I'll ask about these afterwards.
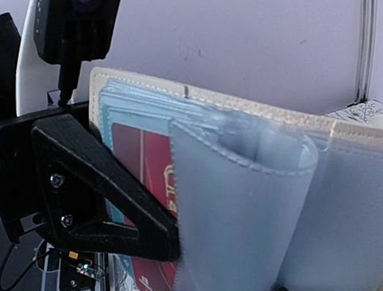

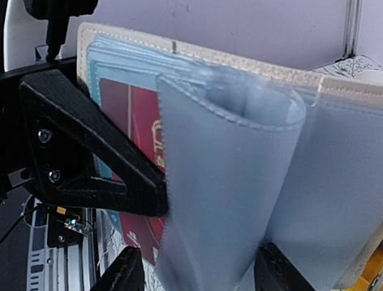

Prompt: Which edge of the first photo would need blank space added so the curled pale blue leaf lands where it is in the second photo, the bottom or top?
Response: bottom

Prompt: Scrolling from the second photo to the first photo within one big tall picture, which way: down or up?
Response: up

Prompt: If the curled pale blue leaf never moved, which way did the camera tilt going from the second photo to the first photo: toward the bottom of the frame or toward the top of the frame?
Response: toward the top of the frame

